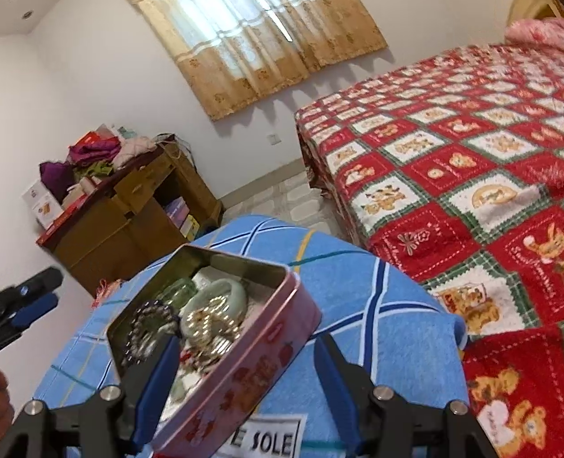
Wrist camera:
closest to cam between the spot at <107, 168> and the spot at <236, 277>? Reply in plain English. I'd say the spot at <236, 277>.
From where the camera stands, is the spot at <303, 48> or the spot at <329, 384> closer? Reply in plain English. Looks like the spot at <329, 384>.
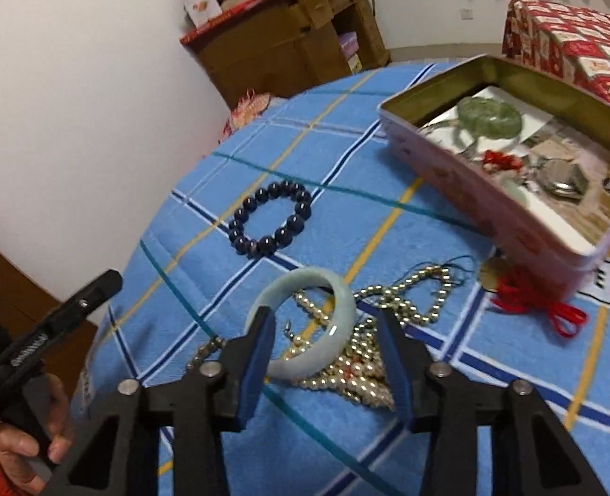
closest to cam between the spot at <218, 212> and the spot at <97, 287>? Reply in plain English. I'd say the spot at <97, 287>.
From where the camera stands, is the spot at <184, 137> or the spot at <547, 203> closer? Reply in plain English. Looks like the spot at <547, 203>.
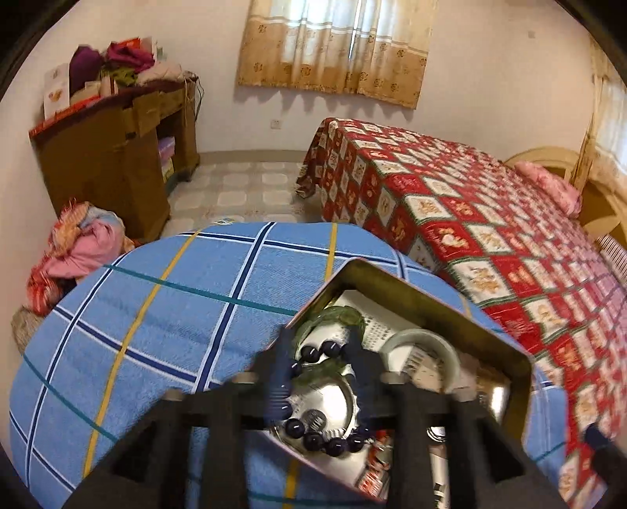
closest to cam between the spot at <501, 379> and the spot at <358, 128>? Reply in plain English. I'd say the spot at <501, 379>.
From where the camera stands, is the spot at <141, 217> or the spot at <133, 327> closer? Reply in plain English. Looks like the spot at <133, 327>.
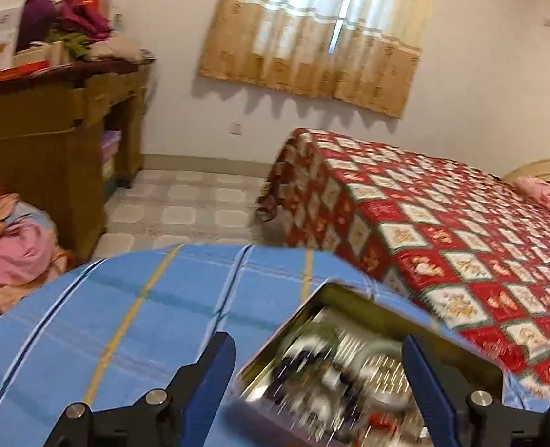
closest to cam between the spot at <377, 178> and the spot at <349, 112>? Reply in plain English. I'd say the spot at <377, 178>.
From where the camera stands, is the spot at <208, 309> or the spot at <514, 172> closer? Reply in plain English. Looks like the spot at <208, 309>.
